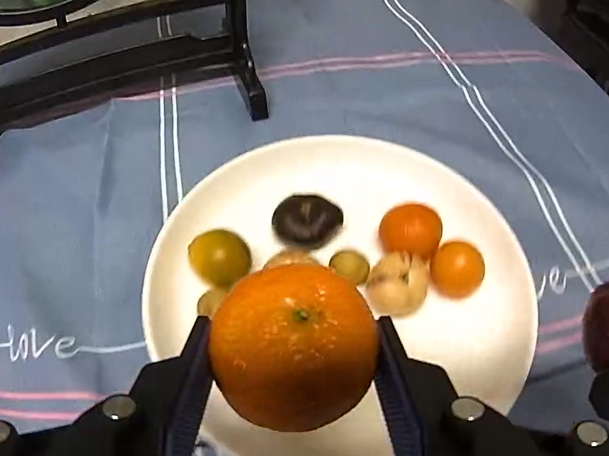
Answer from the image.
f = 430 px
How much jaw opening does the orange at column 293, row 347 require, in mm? 43 millimeters
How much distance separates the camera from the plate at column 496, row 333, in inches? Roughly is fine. 10 inches
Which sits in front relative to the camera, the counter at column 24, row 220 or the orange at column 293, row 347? the orange
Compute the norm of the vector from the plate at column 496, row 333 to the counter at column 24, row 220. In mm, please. 382 millimeters
